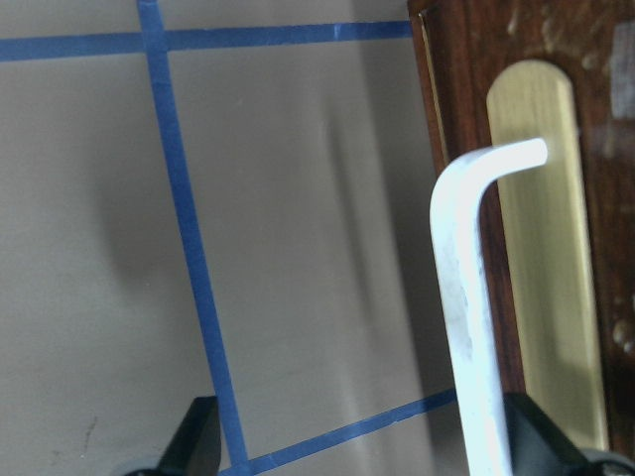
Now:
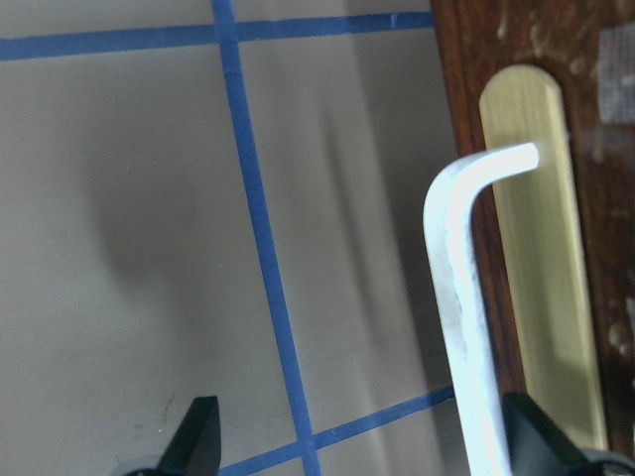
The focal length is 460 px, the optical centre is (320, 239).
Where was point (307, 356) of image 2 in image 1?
[242, 378]
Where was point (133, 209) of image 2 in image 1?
[51, 226]
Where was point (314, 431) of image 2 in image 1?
[250, 456]
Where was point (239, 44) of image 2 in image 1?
[168, 53]
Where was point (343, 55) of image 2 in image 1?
[282, 66]
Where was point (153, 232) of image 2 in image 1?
[73, 250]
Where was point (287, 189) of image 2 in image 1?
[220, 205]
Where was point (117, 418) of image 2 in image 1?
[34, 445]
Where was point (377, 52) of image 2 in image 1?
[319, 63]
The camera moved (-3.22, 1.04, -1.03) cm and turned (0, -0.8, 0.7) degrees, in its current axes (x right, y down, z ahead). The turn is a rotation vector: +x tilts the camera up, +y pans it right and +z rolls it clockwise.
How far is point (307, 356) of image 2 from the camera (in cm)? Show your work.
Match in image 1: (242, 378)
Lens distortion: small
Without the rotation = (242, 378) rotated by (0, 0.8, -0.7) degrees = (250, 379)
Parallax in x = 250 - 307 = -57 px
Pixels from centre = 250 - 320 = -70 px
Depth = (focal length * move right - pixels from centre * move ahead) / parallax = (460 * (-3.22) - (-70) * (-1.03)) / (-57) = (-1481.2 - 72.1) / (-57) = -1553.3 / (-57) = 27.3 cm
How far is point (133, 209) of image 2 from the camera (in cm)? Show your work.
Match in image 1: (51, 226)
Lens distortion: small
Without the rotation = (51, 226) rotated by (0, 0.8, -0.7) degrees = (59, 229)
Parallax in x = 59 - 133 = -74 px
Pixels from centre = 59 - 320 = -261 px
Depth = (focal length * move right - pixels from centre * move ahead) / parallax = (460 * (-3.22) - (-261) * (-1.03)) / (-74) = (-1481.2 - 268.83) / (-74) = -1750.03 / (-74) = 23.6 cm
